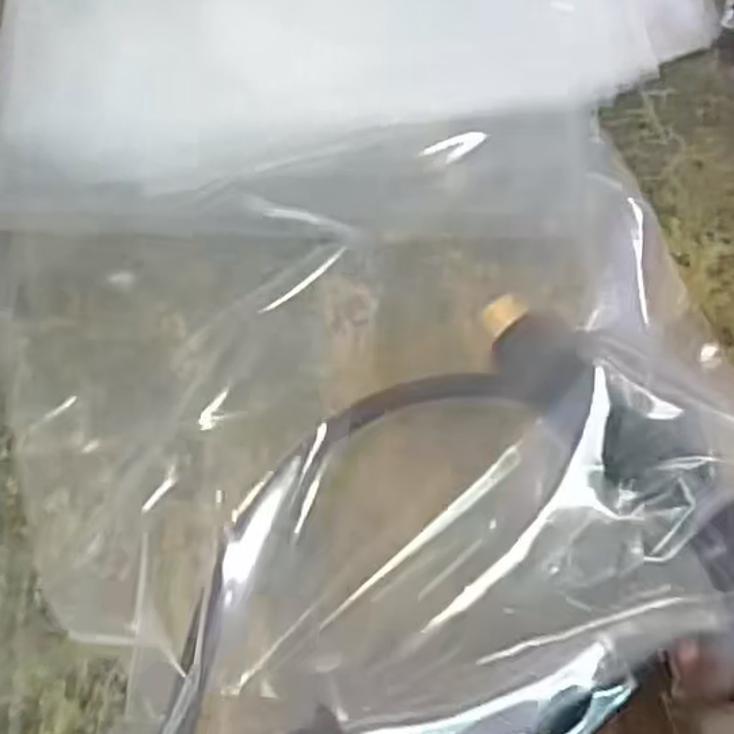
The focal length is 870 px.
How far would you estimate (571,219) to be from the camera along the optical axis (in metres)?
0.345

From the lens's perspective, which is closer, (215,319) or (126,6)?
(215,319)

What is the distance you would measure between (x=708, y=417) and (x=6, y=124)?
0.991 ft

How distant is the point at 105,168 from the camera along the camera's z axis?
36.0cm

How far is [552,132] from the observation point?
1.155 ft

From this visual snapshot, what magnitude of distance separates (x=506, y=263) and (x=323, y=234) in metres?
0.075

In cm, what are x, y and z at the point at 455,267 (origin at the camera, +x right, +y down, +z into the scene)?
(3.5, -4.2, 35.1)

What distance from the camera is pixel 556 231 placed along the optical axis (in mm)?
346

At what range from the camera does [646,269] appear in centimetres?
31.2

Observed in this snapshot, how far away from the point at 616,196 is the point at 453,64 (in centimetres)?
9.7

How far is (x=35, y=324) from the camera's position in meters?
0.345

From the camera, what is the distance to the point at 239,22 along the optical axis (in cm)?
38.2

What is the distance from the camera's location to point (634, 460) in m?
0.274

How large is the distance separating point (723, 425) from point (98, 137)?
269 millimetres

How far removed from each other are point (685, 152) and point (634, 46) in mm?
52

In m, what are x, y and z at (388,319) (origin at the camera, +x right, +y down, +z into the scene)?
(0.009, -0.021, 0.349)

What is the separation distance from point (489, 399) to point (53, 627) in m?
0.176

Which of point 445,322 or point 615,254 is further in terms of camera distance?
point 445,322

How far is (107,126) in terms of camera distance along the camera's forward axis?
36.4 centimetres

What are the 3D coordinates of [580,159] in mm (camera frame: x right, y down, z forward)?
(86, -85, 347)
